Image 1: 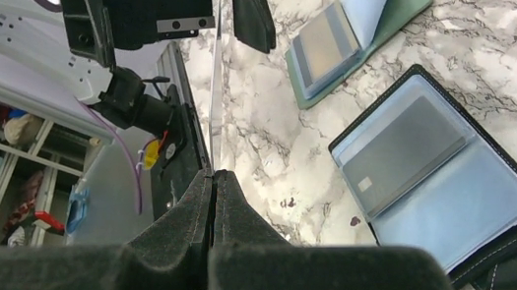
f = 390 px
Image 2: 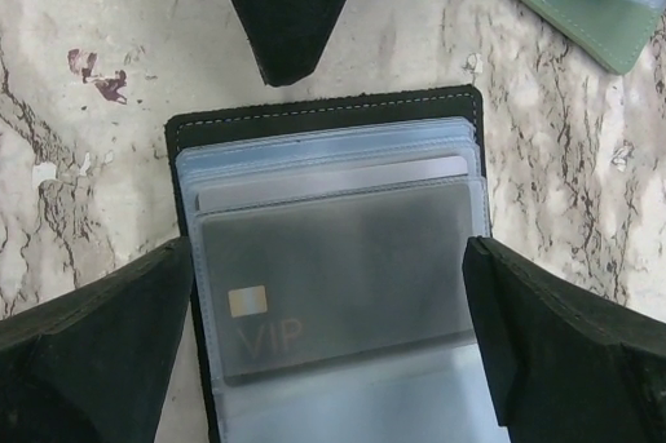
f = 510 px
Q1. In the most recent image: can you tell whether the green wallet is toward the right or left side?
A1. right

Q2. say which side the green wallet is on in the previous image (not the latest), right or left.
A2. right

